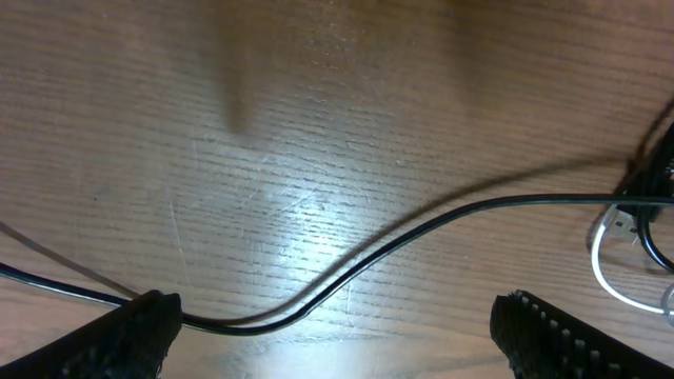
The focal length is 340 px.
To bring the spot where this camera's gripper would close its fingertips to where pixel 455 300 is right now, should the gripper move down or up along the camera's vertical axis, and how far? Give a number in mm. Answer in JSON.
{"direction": "down", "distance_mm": 29}

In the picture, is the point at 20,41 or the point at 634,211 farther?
the point at 634,211

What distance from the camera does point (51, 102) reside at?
0.134m

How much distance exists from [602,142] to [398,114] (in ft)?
0.317

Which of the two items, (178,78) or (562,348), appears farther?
(178,78)

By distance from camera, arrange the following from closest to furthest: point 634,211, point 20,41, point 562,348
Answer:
1. point 562,348
2. point 20,41
3. point 634,211

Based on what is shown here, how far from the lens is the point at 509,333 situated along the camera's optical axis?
9.4cm

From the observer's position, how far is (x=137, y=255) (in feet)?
0.552

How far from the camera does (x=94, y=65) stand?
129 mm

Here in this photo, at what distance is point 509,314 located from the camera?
9.4 centimetres

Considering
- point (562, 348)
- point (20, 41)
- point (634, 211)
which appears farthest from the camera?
point (634, 211)

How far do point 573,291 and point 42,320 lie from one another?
29.6cm

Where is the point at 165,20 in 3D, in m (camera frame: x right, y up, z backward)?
(-0.064, 0.062, -0.124)

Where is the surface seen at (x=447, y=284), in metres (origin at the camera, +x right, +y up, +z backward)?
(0.059, -0.052, -0.187)

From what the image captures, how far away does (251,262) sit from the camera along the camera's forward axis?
0.570 ft

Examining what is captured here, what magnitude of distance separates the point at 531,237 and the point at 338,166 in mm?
108

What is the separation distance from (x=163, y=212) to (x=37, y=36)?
3.16 inches

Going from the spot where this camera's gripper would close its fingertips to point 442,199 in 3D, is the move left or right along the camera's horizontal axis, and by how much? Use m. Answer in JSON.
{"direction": "right", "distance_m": 0.050}

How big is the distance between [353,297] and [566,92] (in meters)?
0.141

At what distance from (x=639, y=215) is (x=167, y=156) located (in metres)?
0.227

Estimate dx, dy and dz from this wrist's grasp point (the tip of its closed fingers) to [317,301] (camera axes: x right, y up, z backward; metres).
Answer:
(-0.011, -0.027, -0.092)

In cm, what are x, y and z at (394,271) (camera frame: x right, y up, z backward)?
(2.9, -4.3, -18.1)

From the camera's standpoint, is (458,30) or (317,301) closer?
(458,30)

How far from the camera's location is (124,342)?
0.073 m

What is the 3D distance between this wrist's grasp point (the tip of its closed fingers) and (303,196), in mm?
72

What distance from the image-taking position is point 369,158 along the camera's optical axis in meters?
0.152

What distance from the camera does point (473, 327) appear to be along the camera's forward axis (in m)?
0.204
